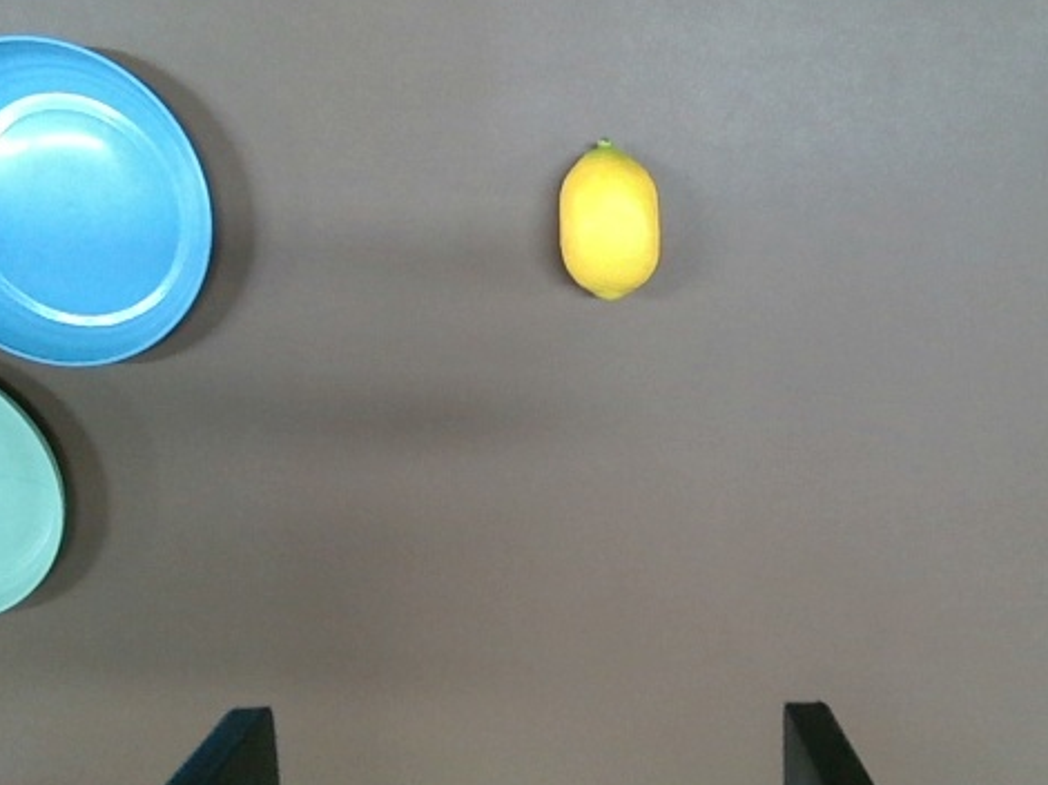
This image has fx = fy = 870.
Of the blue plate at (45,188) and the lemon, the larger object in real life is the blue plate.
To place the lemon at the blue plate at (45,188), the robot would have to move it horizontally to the left in the image.
